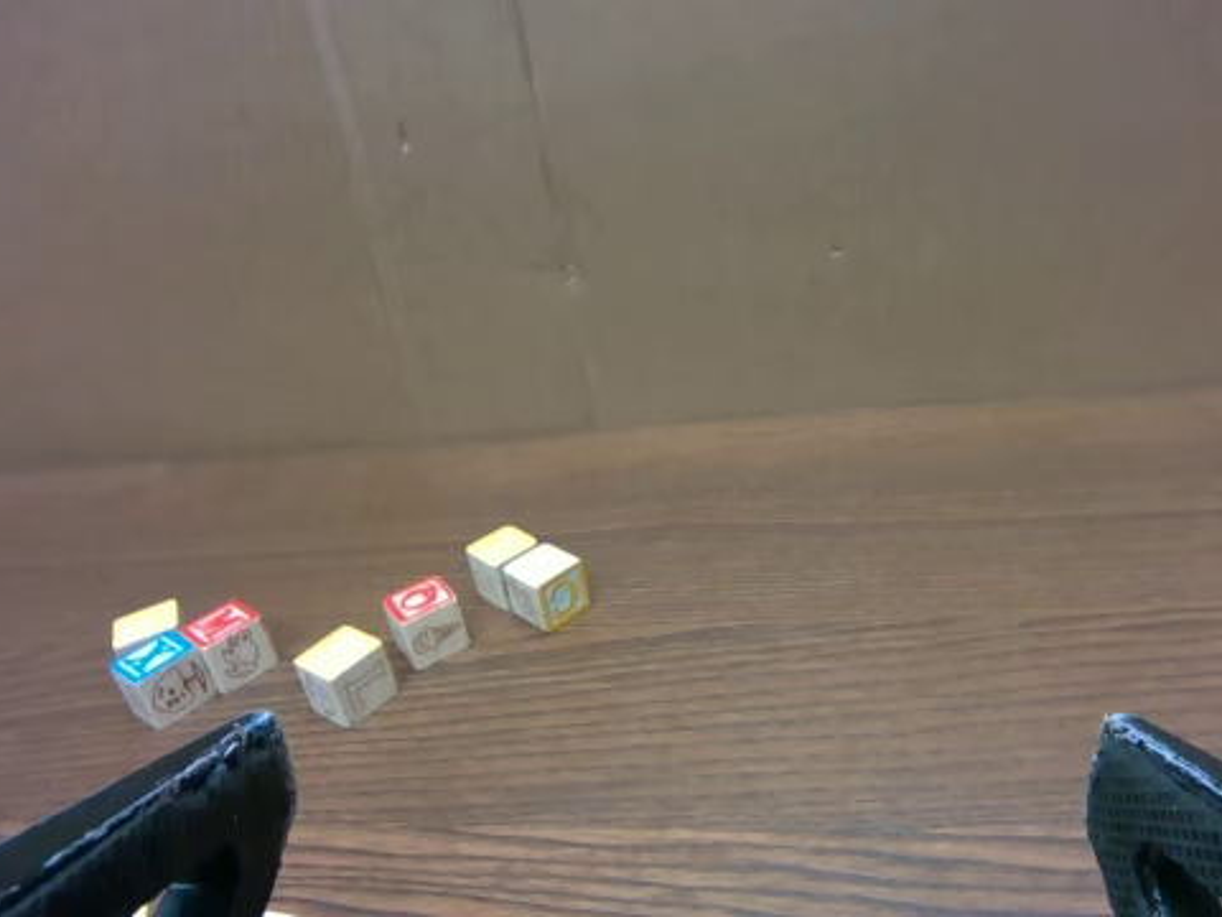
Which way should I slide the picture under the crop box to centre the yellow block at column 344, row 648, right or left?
Right
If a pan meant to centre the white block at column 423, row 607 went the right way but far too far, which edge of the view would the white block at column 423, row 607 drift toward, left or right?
Right
